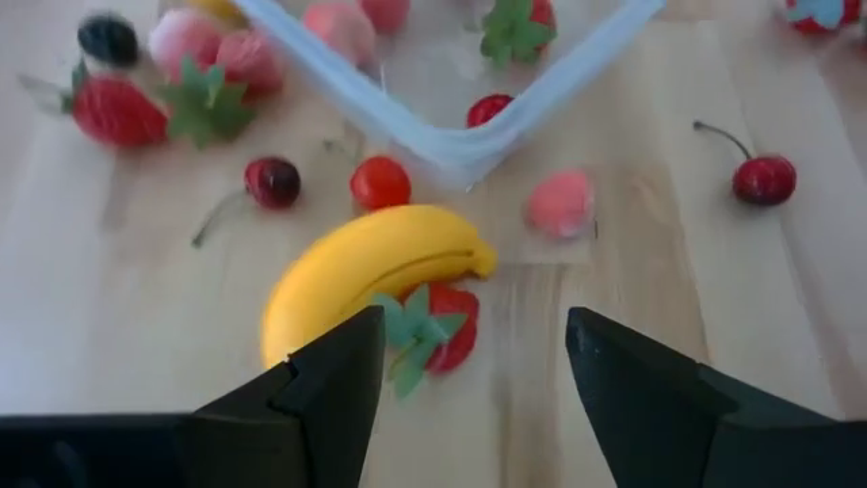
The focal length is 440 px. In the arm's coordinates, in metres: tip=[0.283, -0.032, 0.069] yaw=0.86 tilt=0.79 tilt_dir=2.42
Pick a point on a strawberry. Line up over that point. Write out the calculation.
Strawberry: pixel (436, 330)
Where the gripper would land: (464, 363)
Offset right in the picture ≈ -0.010 m
Offset up in the picture ≈ 0.009 m
Picture right, in the arm's axes = (cos(yaw), sin(yaw)) = (cos(0.86), sin(0.86)) = (0.652, 0.758)
Picture up, in the arm's axes = (-sin(yaw), cos(yaw)) = (-0.758, 0.652)
Move = offset right × picture right + offset up × picture up = -0.010 × (0.652, 0.758) + 0.009 × (-0.758, 0.652) = (-0.013, -0.002) m
Goal = tip + move = (0.283, -0.032) + (-0.013, -0.002) = (0.270, -0.034) m
Length of the move = √((-0.013)² + (-0.002)²) = 0.013 m
Lined up to begin with (within 0.02 m)? 0.013 < 0.02, so yes
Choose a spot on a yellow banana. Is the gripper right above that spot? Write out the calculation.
Yellow banana: pixel (374, 271)
Where the gripper would land: (464, 363)
Offset right in the picture ≈ -0.032 m
Offset up in the picture ≈ 0.030 m
Picture right, in the arm's axes = (cos(yaw), sin(yaw)) = (cos(0.86), sin(0.86)) = (0.652, 0.758)
Picture up, in the arm's axes = (-sin(yaw), cos(yaw)) = (-0.758, 0.652)
Move = offset right × picture right + offset up × picture up = -0.032 × (0.652, 0.758) + 0.030 × (-0.758, 0.652) = (-0.044, -0.005) m
Goal = tip + move = (0.283, -0.032) + (-0.044, -0.005) = (0.239, -0.037) m
Length of the move = √((-0.044)² + (-0.005)²) = 0.044 m
Lined up (within 0.02 m)? 0.044 ≥ 0.02, so no
